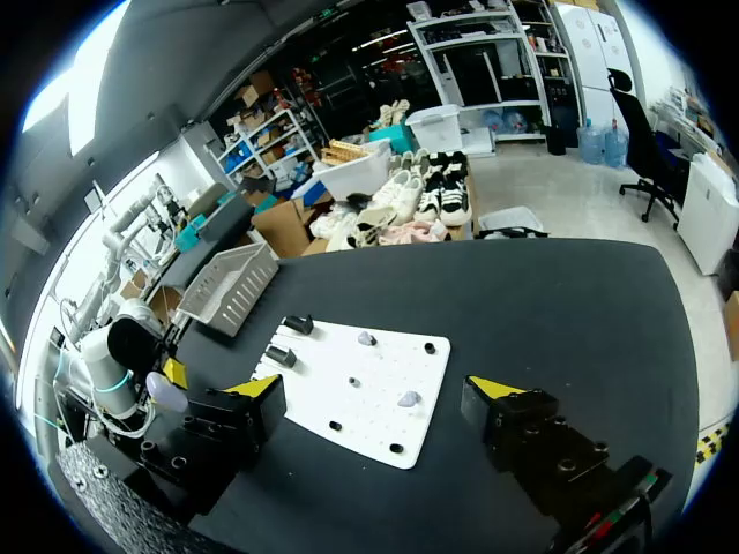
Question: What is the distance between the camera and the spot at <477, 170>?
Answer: 207.2 centimetres.

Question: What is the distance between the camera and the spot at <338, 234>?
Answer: 100.4 centimetres.

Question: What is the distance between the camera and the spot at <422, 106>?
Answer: 257.0 centimetres.

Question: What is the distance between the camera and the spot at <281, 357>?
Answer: 33.1 centimetres.

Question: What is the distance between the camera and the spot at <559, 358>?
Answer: 20.4 centimetres.

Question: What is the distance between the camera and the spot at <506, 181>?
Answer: 177.1 centimetres.

